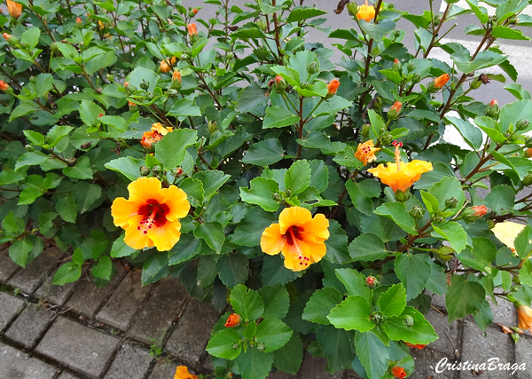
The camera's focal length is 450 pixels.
Operator: Could you estimate how far the gray paving stone @ (159,310) is from the camera in inches? No need to be exact.
Robot: 43
Operator: what is distance of the green leaf @ (412,331) to the camera
Use inches. No need to be exact.
Robot: 24
Operator: Distance from camera: which is greater, the surface at (254,277) or the surface at (140,303)?
Robot: surface at (140,303)
Operator: Find the distance between the green leaf @ (412,331) and the gray paving stone @ (159,310). Use inches. No need to be exact.
Robot: 27
Operator: What's the distance between the surface at (14,233) and the surface at (193,322) in inches? No need to be exact.
Robot: 18
Operator: distance camera the surface at (193,322)
Use inches. No need to be exact.
Robot: 42
Operator: Need depth of the surface at (14,233) from the camera. Use inches. No need to be exact.
Robot: 40
